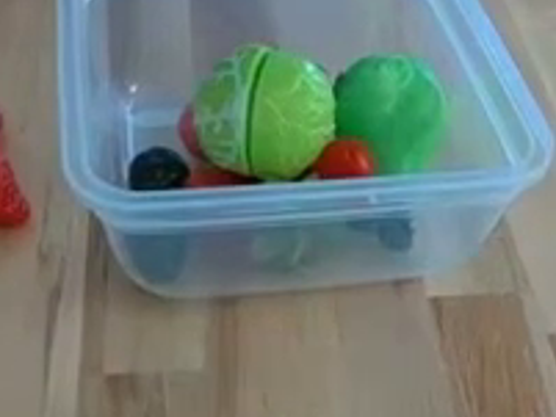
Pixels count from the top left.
**Question:** Which sits closer to the camera, pixel x=455, y=106 or pixel x=244, y=357, in this frame? Tell me briefly.
**Answer:** Pixel x=244, y=357 is the nearer one.

**Question:** Taking depth into account, what's the distance between pixel x=455, y=106 and pixel x=4, y=183? Use cm. Tell me briefly.
**Answer:** About 18.3 cm.

**Question:** camera to pixel x=4, y=183 distance pls
Use cm. Tell me briefly.
**Answer:** The camera is 35.8 cm from pixel x=4, y=183.

**Question:** which one closer to camera, pixel x=211, y=241 or pixel x=289, y=9? Tell me briefly.
**Answer:** Pixel x=211, y=241 is the nearer one.

**Question:** Checking: how far is pixel x=493, y=255 from my camera right now? Use cm. Tell me briefly.
**Answer:** 36.5 cm from the camera.

